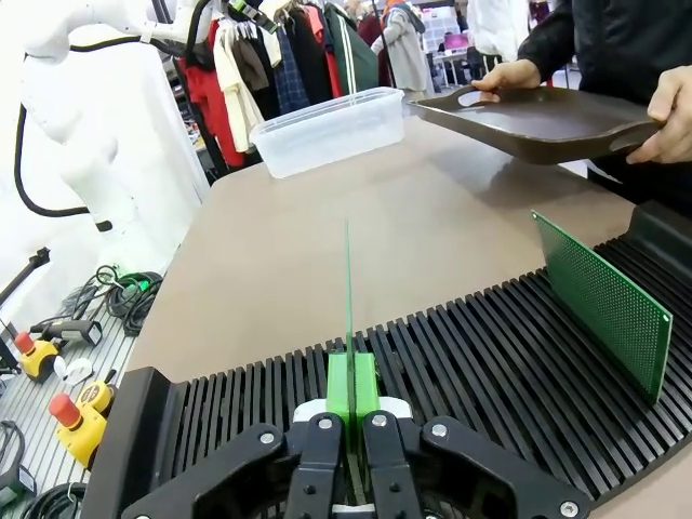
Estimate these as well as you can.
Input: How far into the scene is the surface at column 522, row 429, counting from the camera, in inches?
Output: 7.2 in
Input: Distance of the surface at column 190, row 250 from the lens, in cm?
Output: 58.5 cm
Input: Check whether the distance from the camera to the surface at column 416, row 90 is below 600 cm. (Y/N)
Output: Y
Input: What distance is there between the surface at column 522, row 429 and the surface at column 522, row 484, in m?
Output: 0.129 m
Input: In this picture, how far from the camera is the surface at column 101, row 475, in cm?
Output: 18.5 cm
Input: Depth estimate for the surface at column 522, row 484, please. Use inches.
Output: 2.9 in
